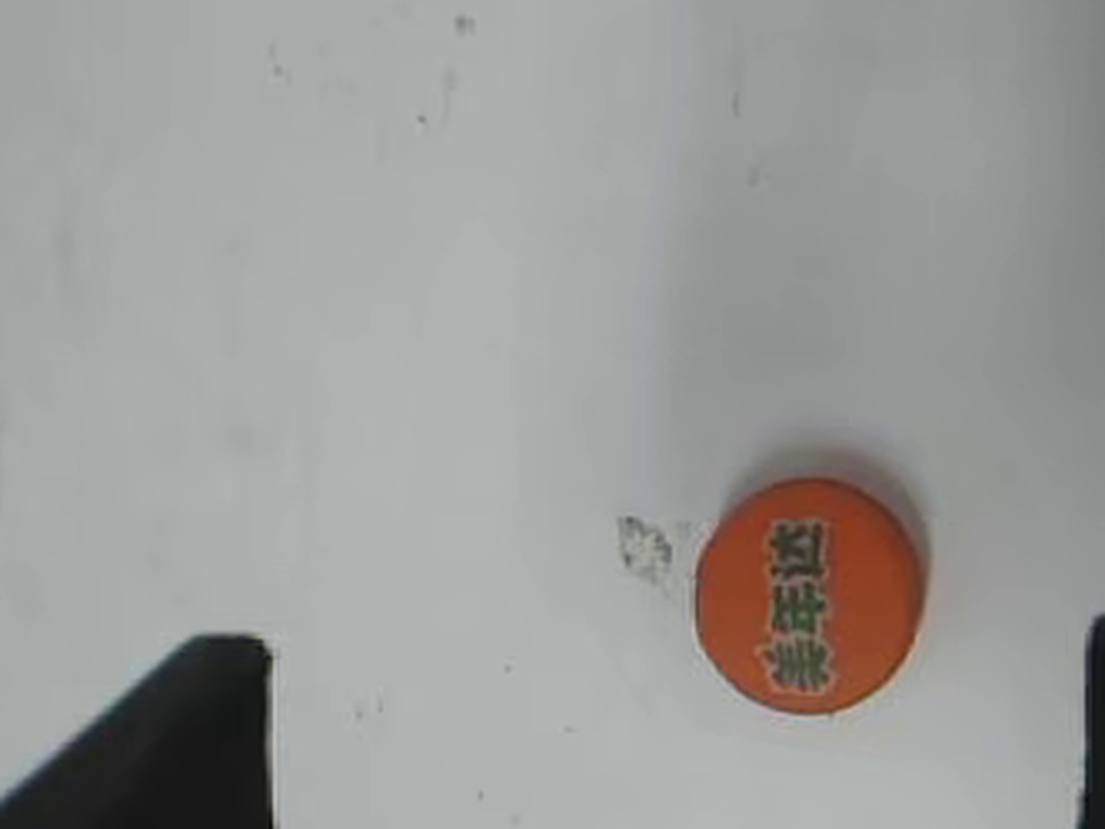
**open gripper how much for the orange cap?
(A) 6.3 cm
(B) 2.8 cm
(C) 0.6 cm
(D) 1.3 cm**
B

**What's the depth of the orange cap in this frame?
(A) 20.3 cm
(B) 39.0 cm**
A

